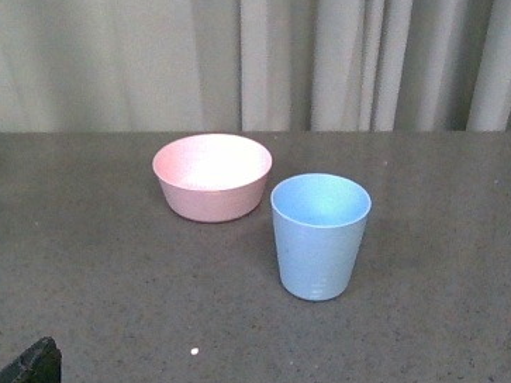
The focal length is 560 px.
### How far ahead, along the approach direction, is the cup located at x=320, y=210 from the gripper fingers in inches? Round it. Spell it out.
Fourteen inches.

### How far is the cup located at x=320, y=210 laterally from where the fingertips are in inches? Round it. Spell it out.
Two inches right.

